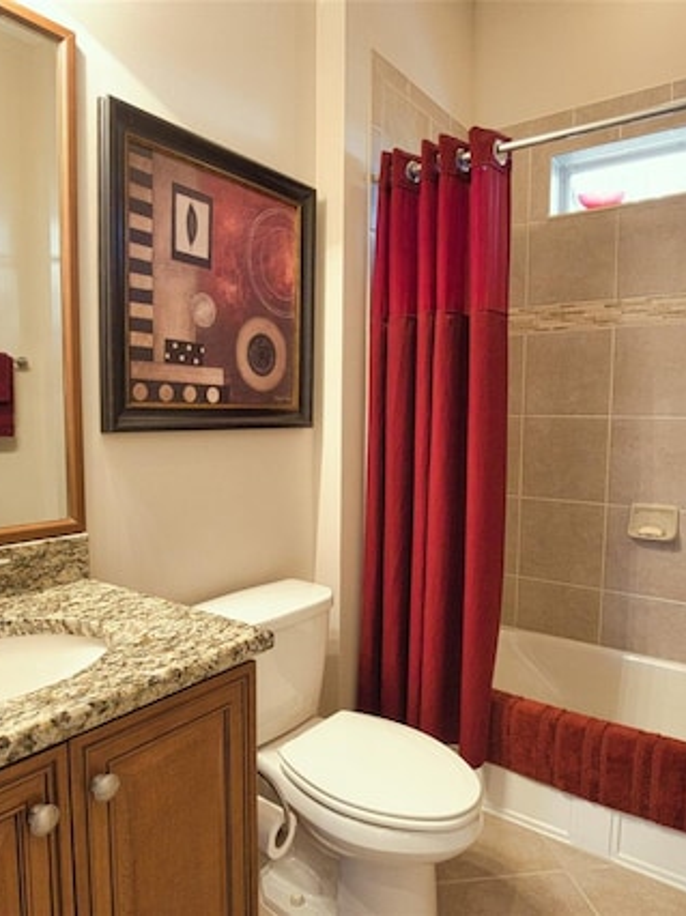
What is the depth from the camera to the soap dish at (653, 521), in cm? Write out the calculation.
Edge pixels: (627, 523), (679, 523)
Physical span parallel to the image plane: about 18.7 cm
Span in the image = 679 - 627 = 52 px
Focal length: about 600 px
Distance from the camera = focal length * physical span / span in the image = 600 * 18.7 / 52 = 215.8 cm
